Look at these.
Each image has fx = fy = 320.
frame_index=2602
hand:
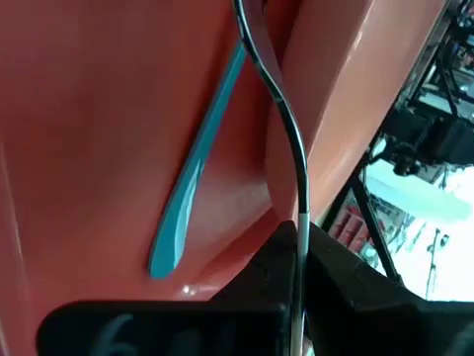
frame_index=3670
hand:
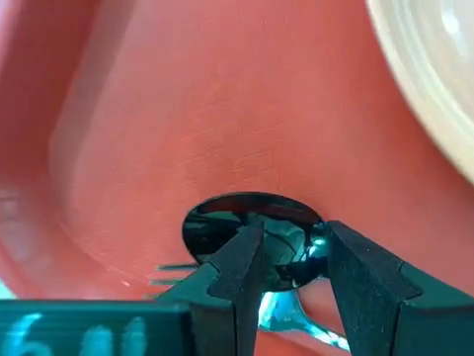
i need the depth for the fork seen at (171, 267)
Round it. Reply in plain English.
It's roughly 14 cm from the lens.
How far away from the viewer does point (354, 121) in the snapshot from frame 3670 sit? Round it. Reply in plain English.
It's 13 cm away.
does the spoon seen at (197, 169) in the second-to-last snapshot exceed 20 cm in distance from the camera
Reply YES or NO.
NO.
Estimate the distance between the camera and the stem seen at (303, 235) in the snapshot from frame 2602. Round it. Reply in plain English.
The depth is 9 cm.
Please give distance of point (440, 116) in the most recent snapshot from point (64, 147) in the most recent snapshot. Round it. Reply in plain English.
Best guess: 15 cm.
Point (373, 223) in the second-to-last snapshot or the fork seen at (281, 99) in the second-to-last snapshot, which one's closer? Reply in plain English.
It's the fork seen at (281, 99) in the second-to-last snapshot.
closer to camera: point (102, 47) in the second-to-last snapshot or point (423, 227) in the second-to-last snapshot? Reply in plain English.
Point (102, 47) in the second-to-last snapshot is closer to the camera.
